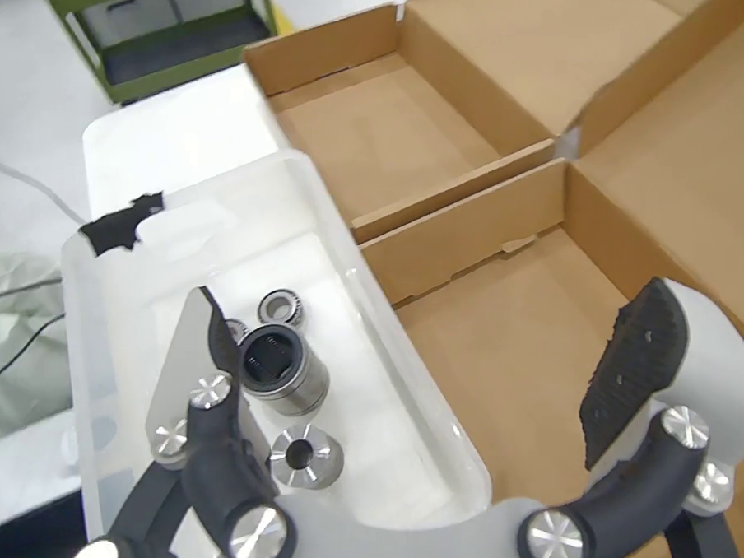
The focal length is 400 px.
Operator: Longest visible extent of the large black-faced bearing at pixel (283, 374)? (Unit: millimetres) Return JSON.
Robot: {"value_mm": 76}
